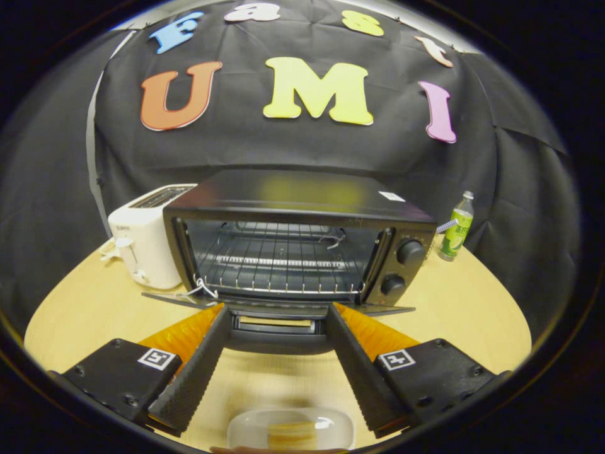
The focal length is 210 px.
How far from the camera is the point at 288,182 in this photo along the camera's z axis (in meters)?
0.30

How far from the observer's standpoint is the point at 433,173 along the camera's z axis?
2.034 feet

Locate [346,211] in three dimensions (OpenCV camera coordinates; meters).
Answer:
(0.044, -0.018, 0.204)

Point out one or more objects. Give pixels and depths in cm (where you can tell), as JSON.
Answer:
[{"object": "clear dish", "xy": [290, 429]}, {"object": "toaster oven", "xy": [295, 243], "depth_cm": 39.9}, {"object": "worktop", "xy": [459, 309]}, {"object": "white toaster", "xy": [147, 243], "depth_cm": 23.5}, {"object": "wire rack", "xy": [280, 261]}]

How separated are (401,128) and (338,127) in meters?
0.23

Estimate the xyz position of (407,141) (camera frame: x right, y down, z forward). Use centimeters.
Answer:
(35.5, -32.5, 56.7)

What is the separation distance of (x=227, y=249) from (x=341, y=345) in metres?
0.30

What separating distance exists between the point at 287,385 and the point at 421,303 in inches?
11.00

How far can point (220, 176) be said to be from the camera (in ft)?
1.09

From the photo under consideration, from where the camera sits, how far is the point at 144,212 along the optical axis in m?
0.24

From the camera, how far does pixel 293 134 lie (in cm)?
54.7

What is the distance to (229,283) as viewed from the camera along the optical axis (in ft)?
0.92

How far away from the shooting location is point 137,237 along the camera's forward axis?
0.23m

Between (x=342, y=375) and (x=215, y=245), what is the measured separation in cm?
30.2

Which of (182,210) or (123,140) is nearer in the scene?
(182,210)

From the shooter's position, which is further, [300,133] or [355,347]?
[300,133]

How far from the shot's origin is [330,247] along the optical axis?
1.287 feet

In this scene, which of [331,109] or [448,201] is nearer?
[331,109]
